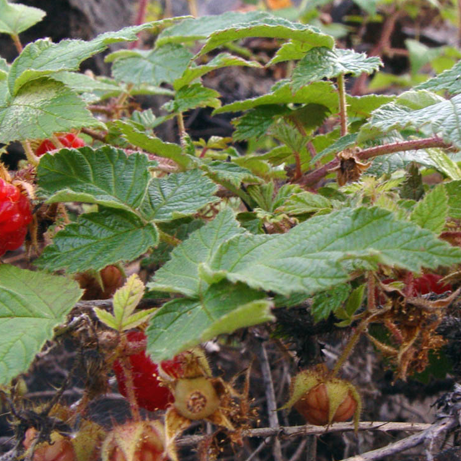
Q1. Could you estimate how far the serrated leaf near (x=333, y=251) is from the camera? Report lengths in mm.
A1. Somewhere near 117 mm.

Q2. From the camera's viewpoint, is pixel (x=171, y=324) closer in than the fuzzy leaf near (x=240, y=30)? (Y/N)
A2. Y

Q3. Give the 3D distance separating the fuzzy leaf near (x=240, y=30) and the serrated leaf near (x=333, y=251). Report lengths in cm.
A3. It's about 5.8 cm.

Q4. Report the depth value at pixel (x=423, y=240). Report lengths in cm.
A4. Pixel (x=423, y=240) sits about 11.4 cm away.

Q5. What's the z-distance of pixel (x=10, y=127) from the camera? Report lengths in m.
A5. That's 0.140 m.

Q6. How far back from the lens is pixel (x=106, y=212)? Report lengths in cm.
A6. I'd estimate 14.4 cm.

